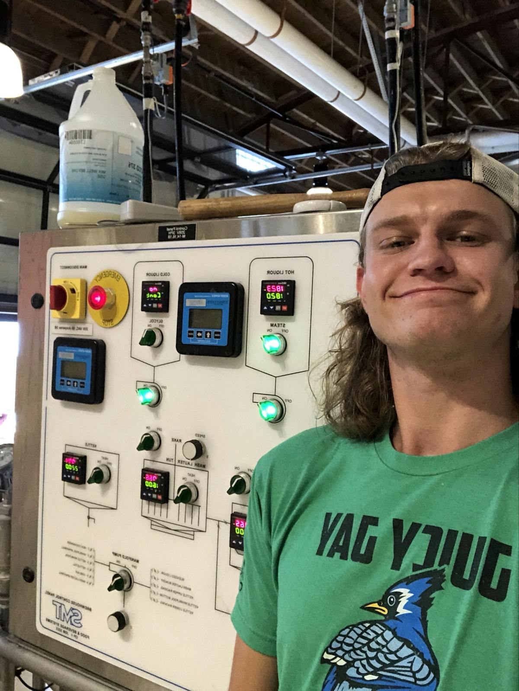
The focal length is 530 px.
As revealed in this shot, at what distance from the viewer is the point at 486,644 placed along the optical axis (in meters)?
0.61

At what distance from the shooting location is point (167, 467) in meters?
1.15

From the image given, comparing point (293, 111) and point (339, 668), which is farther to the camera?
point (293, 111)

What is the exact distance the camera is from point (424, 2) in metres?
2.60

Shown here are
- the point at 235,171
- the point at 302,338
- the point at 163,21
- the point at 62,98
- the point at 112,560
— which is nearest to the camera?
the point at 302,338

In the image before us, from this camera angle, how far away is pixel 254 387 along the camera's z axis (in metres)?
1.05

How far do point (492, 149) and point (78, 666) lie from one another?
3261 millimetres

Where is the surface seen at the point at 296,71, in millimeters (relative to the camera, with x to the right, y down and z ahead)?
(169, -1251, 2441)

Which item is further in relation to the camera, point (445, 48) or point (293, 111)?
point (293, 111)

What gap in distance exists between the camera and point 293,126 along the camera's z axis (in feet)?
14.1

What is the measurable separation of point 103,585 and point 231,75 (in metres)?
3.24

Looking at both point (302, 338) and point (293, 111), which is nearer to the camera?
point (302, 338)

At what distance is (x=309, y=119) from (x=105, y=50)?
154 cm

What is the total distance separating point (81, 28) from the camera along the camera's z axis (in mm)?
3049

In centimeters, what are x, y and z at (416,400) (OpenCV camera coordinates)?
(23, 8, 78)

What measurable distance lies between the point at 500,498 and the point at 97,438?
90 centimetres

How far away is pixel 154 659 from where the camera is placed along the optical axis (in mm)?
1147

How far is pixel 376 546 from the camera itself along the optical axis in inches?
27.7

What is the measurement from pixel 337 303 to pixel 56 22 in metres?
3.21

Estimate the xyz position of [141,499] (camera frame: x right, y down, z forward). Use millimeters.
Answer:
(-257, 335, 1166)

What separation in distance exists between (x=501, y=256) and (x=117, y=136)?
0.95 meters

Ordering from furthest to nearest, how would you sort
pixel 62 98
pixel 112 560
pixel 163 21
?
pixel 62 98, pixel 163 21, pixel 112 560

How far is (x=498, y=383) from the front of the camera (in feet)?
2.42
